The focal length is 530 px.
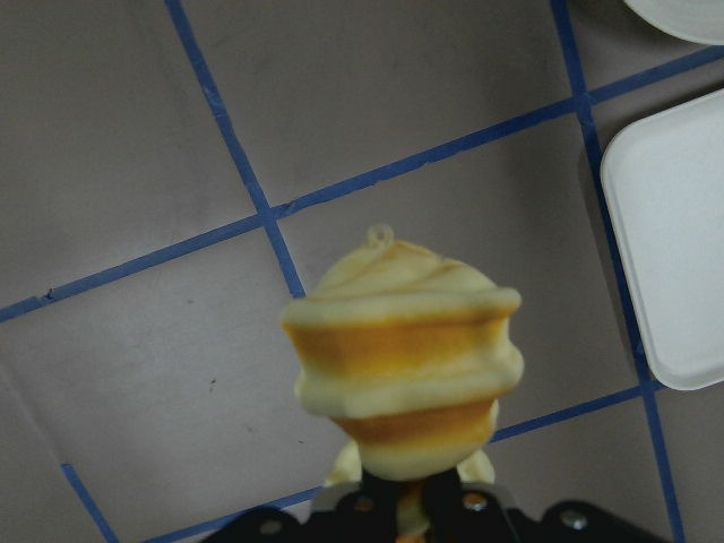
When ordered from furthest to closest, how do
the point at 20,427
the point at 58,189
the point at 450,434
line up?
1. the point at 20,427
2. the point at 58,189
3. the point at 450,434

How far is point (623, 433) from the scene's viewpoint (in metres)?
0.45

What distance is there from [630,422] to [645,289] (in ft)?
0.40

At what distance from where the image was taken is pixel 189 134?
36.5 cm

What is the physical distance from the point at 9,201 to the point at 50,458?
219 mm

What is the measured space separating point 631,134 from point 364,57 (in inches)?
7.65

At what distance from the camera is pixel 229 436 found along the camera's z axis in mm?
441

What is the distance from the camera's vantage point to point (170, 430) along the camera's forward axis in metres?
0.44

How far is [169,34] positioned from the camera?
0.34 meters

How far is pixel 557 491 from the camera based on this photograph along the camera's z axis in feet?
1.53

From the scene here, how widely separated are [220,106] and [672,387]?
410 millimetres

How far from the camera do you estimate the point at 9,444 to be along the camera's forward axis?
17.17 inches

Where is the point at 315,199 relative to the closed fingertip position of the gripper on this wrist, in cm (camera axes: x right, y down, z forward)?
(-4.7, -11.1, 22.1)

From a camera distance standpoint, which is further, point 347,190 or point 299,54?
point 347,190

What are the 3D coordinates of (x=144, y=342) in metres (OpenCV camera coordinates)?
(-0.172, 0.054, 0.412)

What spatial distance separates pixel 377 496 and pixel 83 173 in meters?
0.35

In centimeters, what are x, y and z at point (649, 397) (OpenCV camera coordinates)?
(24.0, 10.4, 43.8)

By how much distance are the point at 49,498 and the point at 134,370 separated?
0.15 m

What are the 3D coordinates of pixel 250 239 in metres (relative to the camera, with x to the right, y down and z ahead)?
(-0.084, -0.025, 0.389)

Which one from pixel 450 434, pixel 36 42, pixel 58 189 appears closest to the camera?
pixel 450 434

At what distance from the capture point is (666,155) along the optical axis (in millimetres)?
375

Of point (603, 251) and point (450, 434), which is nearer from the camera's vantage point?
point (450, 434)

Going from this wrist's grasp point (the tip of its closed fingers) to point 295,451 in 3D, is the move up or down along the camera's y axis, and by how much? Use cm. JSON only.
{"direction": "down", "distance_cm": 9.4}

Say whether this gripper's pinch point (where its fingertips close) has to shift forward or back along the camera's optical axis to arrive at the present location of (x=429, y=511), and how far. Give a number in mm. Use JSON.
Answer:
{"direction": "back", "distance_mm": 41}

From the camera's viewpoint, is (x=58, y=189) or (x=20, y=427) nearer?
(x=58, y=189)

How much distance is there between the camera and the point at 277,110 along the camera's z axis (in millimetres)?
361

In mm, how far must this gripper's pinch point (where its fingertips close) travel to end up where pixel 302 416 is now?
290
